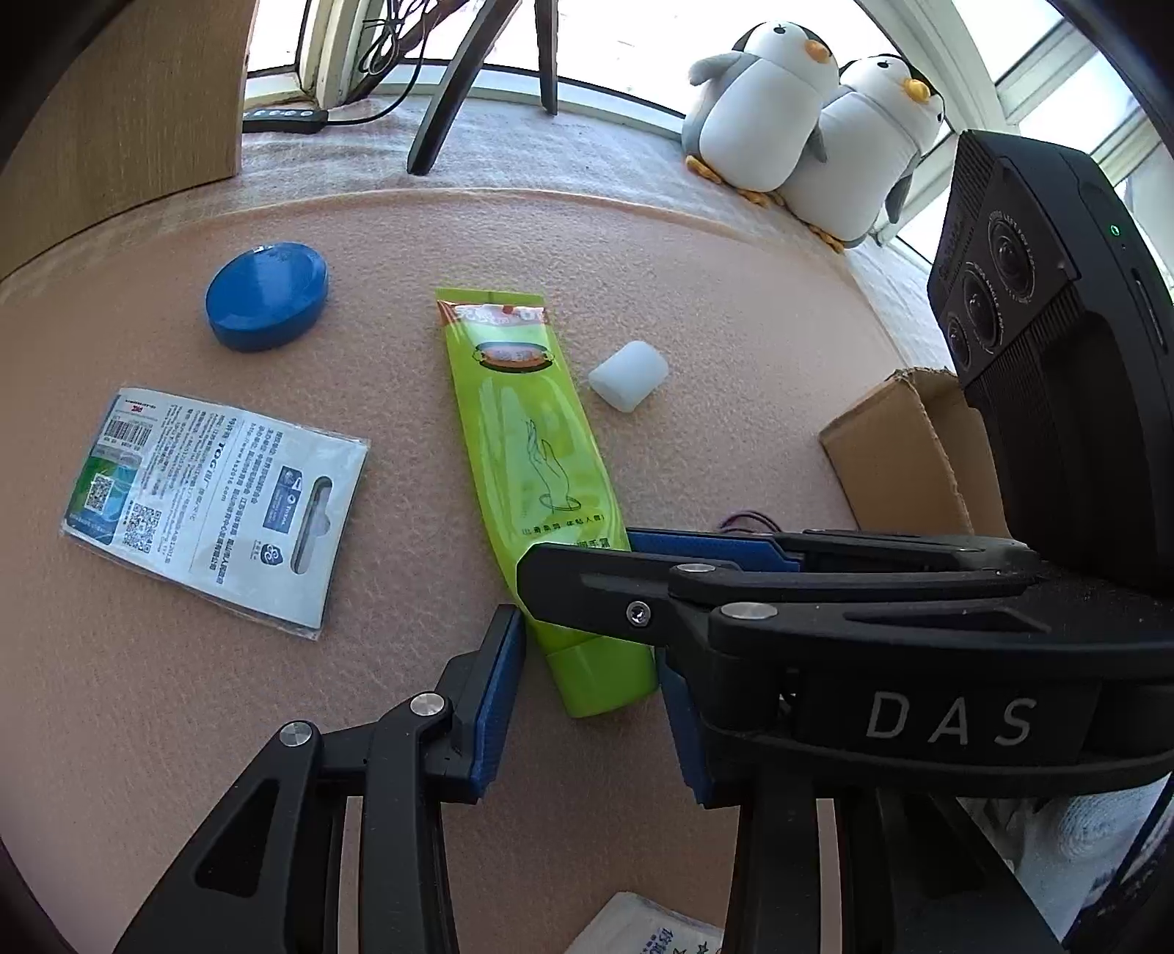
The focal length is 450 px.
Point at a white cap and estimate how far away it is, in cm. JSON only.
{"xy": [625, 379], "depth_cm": 16.8}
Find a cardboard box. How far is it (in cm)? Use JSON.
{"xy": [910, 452], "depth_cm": 17.6}
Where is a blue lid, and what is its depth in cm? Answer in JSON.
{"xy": [266, 296], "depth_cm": 11.7}
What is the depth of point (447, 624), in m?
0.119
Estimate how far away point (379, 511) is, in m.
0.123
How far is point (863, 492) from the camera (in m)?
0.206
